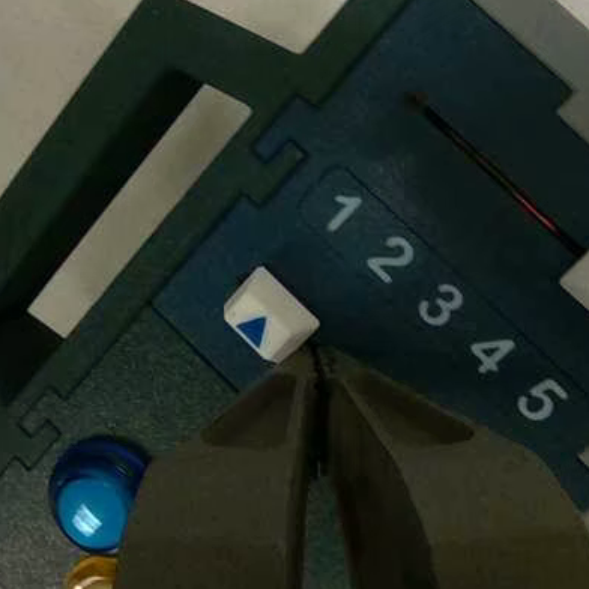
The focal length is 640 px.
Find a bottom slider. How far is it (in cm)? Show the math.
Position in the image: (271, 316)
Edge pixels: (244, 341), (292, 293)
Apparent size = √((292 - 244)² + (341 - 293)²) = 68 px
Physical size ≈ 1.5 cm
Depth = focal length × physical size / apparent size = 640 × 1.5 / 68 = 14.1 cm
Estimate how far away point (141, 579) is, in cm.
6.9
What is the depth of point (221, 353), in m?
0.154
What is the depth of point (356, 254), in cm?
14.2
